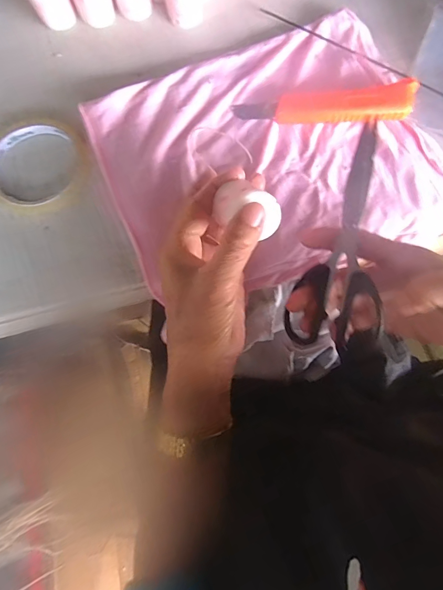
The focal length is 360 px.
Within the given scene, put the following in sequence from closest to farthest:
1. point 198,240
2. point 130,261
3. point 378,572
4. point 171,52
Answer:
point 378,572 < point 198,240 < point 130,261 < point 171,52

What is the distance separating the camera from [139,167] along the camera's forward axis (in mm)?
313

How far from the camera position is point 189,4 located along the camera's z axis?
34.8 cm

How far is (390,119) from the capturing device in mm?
319

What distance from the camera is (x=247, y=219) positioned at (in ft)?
0.717

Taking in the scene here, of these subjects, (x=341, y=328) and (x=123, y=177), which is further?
(x=123, y=177)

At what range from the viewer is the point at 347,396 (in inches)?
16.29

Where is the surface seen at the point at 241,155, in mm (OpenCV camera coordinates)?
(18, -127, 318)

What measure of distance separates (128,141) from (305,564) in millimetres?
329

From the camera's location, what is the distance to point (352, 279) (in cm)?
26.1

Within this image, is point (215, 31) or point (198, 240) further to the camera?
point (215, 31)

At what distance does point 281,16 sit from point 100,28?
19.0cm

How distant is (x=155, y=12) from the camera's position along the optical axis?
36.2cm

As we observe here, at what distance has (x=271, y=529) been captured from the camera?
0.245 metres

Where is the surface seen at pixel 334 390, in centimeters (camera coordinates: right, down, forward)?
(13.0, 10.8, 42.6)

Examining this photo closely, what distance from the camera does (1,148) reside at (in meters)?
0.325

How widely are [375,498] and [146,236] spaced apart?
23.9 centimetres

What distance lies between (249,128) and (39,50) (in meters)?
0.228

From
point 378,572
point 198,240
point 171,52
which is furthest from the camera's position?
point 171,52

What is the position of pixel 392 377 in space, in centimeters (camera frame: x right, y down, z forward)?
(19.4, 9.2, 41.5)

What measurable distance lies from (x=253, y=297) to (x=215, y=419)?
193 millimetres

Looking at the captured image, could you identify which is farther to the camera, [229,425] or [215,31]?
[215,31]

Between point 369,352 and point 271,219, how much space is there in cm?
27.3
